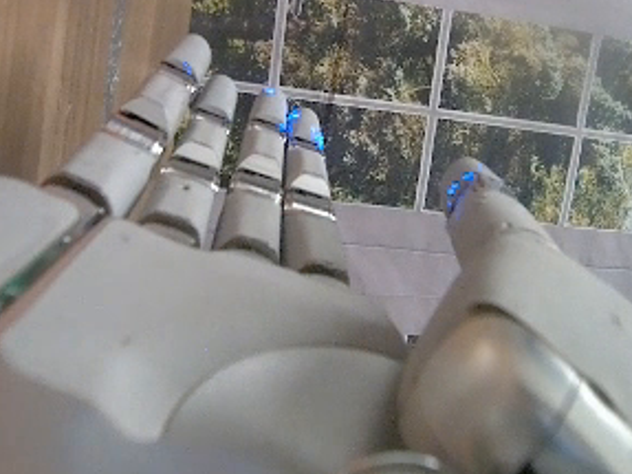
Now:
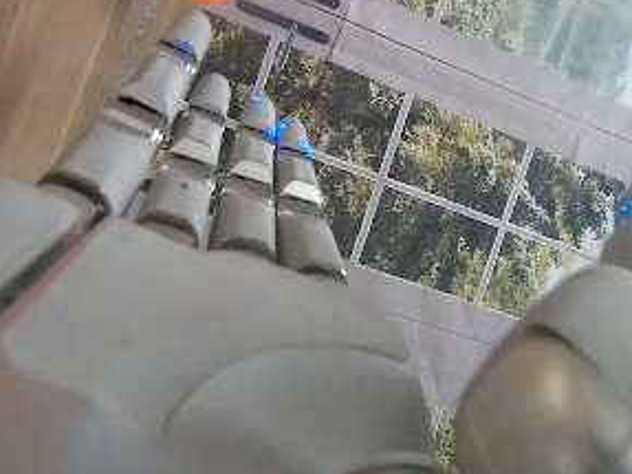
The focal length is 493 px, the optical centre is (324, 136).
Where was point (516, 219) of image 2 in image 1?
[592, 122]
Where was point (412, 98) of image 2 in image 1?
[452, 12]
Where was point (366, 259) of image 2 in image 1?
[432, 201]
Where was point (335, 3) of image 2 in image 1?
out of view
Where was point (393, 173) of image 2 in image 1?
[444, 102]
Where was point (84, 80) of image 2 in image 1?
[56, 56]
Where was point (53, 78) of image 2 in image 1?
[1, 57]
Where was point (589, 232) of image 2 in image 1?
out of view
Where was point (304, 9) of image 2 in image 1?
out of view
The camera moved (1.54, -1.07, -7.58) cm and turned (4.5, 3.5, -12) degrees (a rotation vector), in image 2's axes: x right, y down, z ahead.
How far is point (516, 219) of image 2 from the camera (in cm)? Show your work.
In image 1: (592, 122)
Lens distortion: small, but non-square pixels can throw off triangulation
Depth: about 74.1 cm
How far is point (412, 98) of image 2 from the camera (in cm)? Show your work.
In image 1: (452, 12)
Lens distortion: small, but non-square pixels can throw off triangulation
Depth: about 70.0 cm
